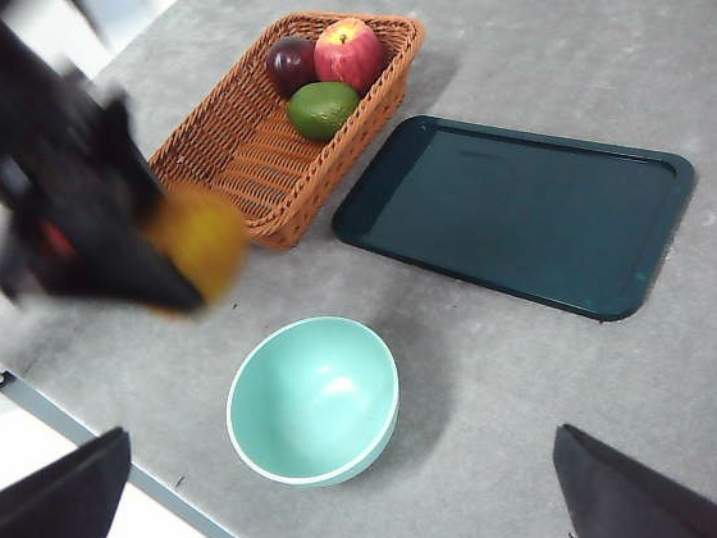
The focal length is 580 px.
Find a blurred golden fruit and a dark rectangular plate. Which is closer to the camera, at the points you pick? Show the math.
Blurred golden fruit: pixel (193, 244), depth ≈ 26.7 cm
Dark rectangular plate: pixel (519, 211), depth ≈ 47.9 cm
Depths: 26.7 < 47.9
Answer: blurred golden fruit
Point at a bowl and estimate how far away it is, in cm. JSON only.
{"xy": [314, 400], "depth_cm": 43.9}
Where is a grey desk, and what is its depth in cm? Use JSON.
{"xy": [499, 422], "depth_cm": 39.1}
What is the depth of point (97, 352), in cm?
53.9
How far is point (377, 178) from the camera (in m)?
0.552
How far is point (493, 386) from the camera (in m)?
0.407
